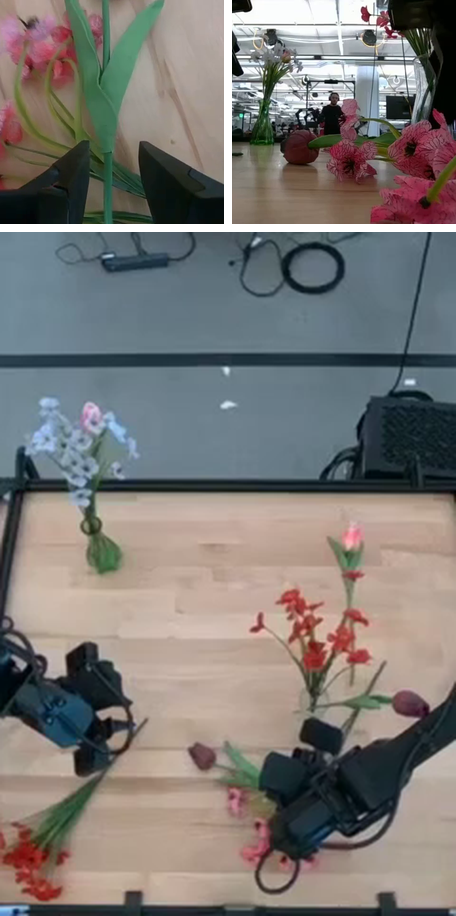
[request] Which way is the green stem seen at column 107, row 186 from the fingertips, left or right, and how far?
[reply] 0.004 meters left
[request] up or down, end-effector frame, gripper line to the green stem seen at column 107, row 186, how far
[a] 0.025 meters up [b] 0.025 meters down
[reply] b
